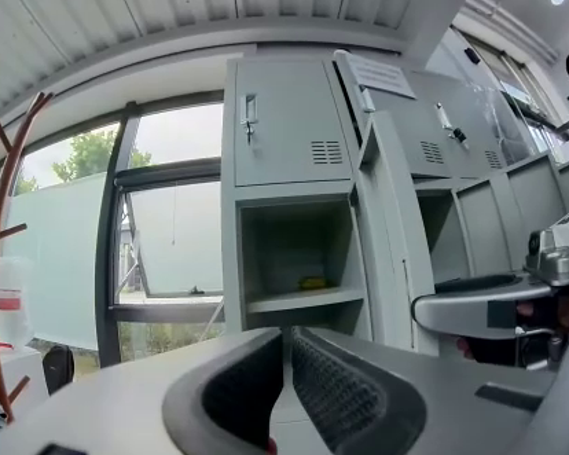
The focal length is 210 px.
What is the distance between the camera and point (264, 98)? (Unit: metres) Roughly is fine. roughly 0.48 metres
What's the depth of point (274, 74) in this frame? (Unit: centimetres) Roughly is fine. roughly 51 centimetres
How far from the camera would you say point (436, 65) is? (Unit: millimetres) roughly 1286 millimetres
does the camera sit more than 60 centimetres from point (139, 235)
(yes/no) yes
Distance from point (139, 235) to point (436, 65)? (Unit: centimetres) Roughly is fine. roughly 276 centimetres
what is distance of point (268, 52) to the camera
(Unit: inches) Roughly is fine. roughly 46 inches
